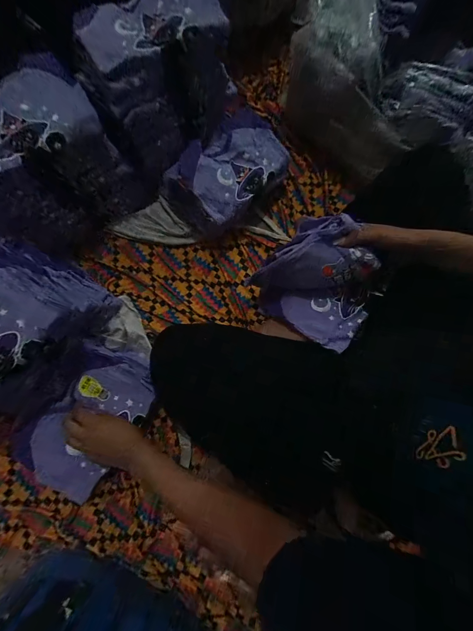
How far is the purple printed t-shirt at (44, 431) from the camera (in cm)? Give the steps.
Opposite edges: (131, 351), (47, 487)
Actual size ≈ 28.3 cm
Apparent size = √((131 − 47)² + (487 − 351)²) = 160 px
Focal length ≈ 260 px
Distance = focal length × actual size ÷ apparent size = 260 × 28.3 ÷ 160 = 46.0 cm
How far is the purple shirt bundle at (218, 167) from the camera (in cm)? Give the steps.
Opposite edges: (178, 218), (272, 129)
Actual size ≈ 26.5 cm
Apparent size = √((272 − 178)² + (218 − 129)²) = 129 px
Distance = focal length × actual size ÷ apparent size = 260 × 26.5 ÷ 129 = 53.4 cm
